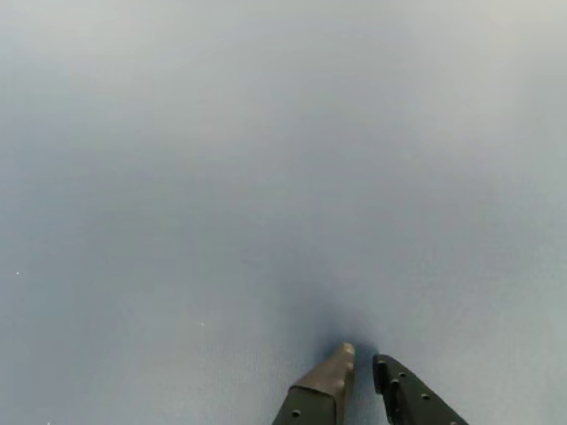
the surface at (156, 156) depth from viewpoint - 5 in.
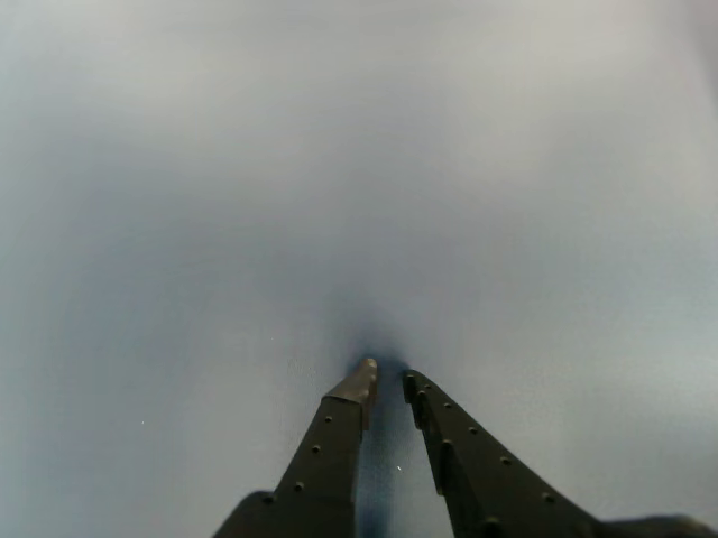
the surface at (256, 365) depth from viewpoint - 5 in.
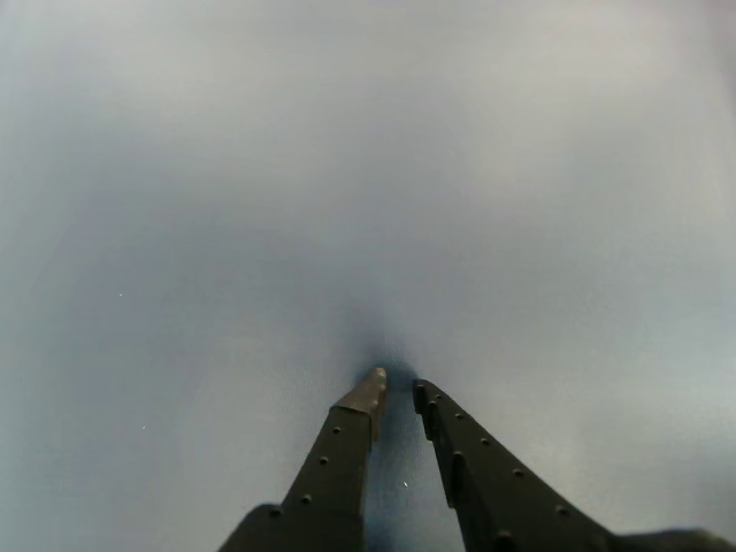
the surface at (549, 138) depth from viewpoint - 5 in.
